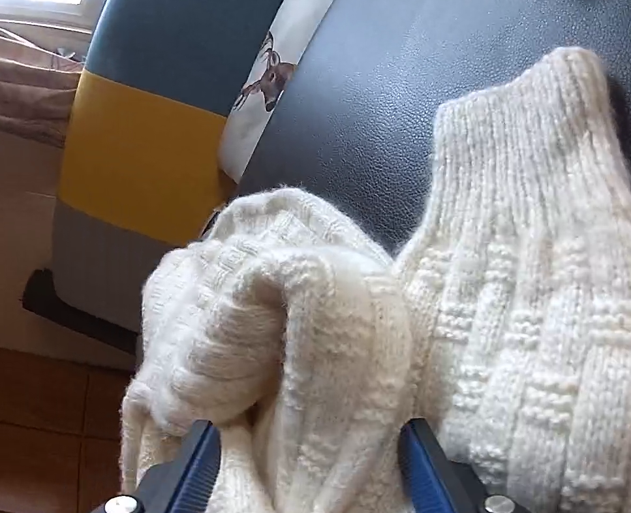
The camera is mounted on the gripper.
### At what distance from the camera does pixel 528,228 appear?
Close to 10.5cm.

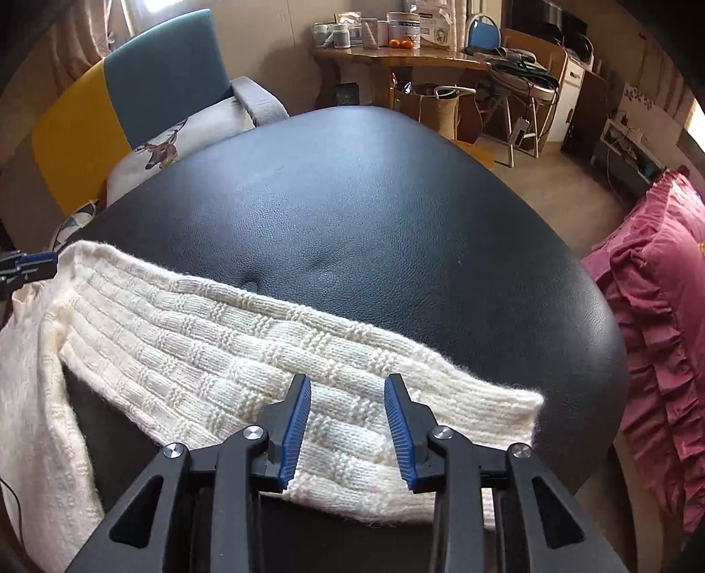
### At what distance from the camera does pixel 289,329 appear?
Close to 16.6cm.

